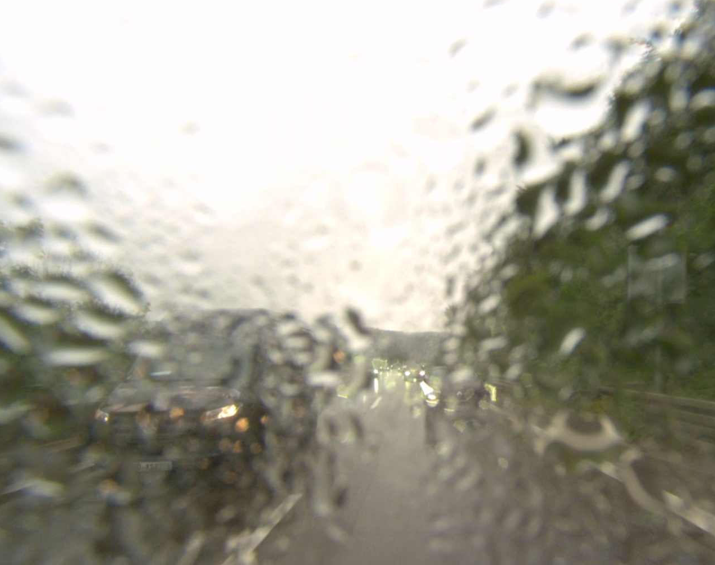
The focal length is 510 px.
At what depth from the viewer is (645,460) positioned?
8.69 metres

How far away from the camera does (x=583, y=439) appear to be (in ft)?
29.5

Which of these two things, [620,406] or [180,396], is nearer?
[180,396]

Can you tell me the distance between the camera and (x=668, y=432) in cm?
720

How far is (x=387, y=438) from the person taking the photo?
10.8 meters

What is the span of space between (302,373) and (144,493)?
4.14m

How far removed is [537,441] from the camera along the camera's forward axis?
31.1ft

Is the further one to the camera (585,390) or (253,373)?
(585,390)

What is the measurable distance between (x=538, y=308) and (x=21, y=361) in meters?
26.3

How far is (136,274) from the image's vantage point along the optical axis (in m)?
35.1

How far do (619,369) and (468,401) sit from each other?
5.10 m

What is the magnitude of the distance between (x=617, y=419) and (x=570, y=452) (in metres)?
1.43

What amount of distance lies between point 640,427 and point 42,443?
10.9 m

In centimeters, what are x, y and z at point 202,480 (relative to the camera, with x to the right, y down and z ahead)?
(-187, 245, 627)

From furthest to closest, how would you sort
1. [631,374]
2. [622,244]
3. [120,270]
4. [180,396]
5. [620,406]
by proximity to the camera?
[120,270] > [622,244] > [631,374] > [620,406] > [180,396]

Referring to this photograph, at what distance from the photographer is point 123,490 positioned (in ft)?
22.7

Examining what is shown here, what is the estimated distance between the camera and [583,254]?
2765 cm

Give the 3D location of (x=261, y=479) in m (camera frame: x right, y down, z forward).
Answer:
(-1.41, 2.97, 7.54)

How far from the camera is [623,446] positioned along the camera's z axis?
306 inches

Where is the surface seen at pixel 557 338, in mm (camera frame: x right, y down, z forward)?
(9820, 2702, 23795)

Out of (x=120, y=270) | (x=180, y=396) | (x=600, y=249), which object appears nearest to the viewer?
(x=180, y=396)

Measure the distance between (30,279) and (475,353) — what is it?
29.1 meters

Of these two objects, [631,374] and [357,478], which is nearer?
[357,478]
